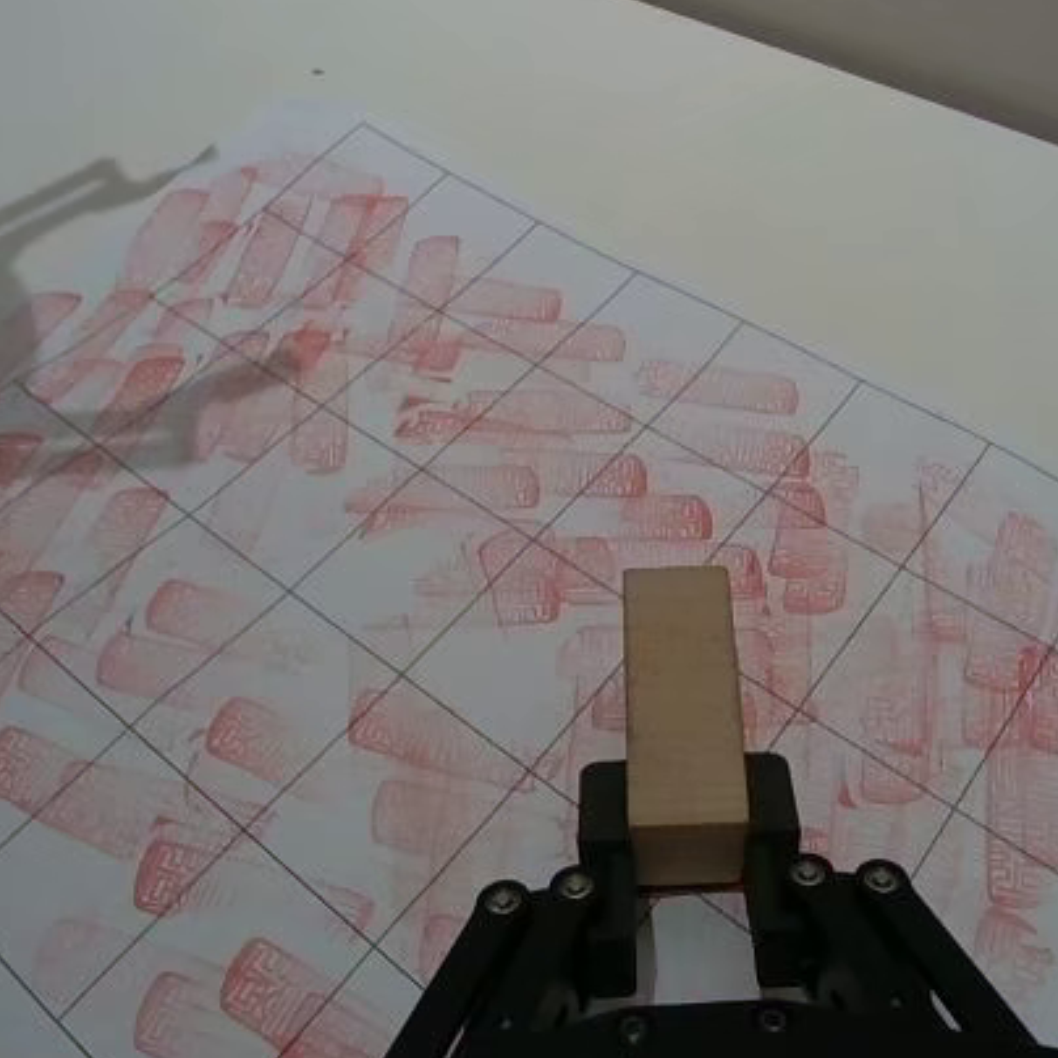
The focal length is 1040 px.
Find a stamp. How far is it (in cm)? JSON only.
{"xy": [687, 726], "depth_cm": 16.7}
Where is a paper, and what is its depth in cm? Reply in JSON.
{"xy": [297, 559], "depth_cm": 22.1}
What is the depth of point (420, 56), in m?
0.32
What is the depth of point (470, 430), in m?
0.24
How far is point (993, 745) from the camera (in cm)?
19.4
